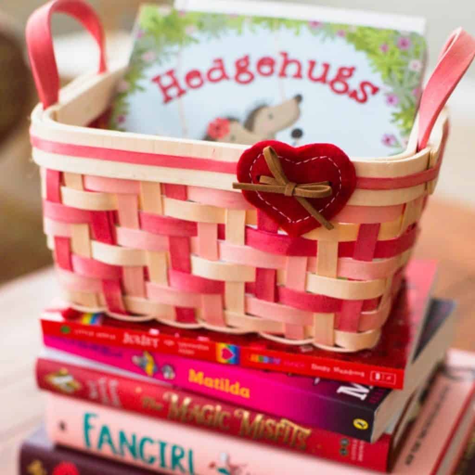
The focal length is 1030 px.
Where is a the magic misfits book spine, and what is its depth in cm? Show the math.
Pixel: (207, 414)
Edge pixels: (36, 372), (388, 457)
Size in the image = √((388 − 36)² + (457 − 372)²) = 362 px
Actual size ≈ 21.5 cm
Distance = focal length × actual size ÷ size in the image = 1030 × 21.5 ÷ 362 = 61.2 cm
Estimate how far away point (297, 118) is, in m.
0.617
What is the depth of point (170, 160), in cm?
54.3
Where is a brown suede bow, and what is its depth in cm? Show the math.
Pixel: (289, 186)
Edge pixels: (233, 183), (332, 225)
Size in the image = √((332 − 233)² + (225 − 183)²) = 108 px
Actual size ≈ 5.5 cm
Distance = focal length × actual size ÷ size in the image = 1030 × 5.5 ÷ 108 = 52.5 cm
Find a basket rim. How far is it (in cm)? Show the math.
Pixel: (162, 140)
Edge pixels: (37, 105), (421, 154)
Size in the image = √((421 − 37)² + (154 − 105)²) = 387 px
Actual size ≈ 21.2 cm
Distance = focal length × actual size ÷ size in the image = 1030 × 21.2 ÷ 387 = 56.4 cm
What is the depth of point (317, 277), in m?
0.554
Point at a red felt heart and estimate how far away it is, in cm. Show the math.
Pixel: (298, 173)
Edge pixels: (238, 179), (356, 183)
Size in the image = √((356 − 238)² + (183 − 179)²) = 118 px
Actual size ≈ 6.0 cm
Distance = focal length × actual size ÷ size in the image = 1030 × 6.0 ÷ 118 = 52.4 cm
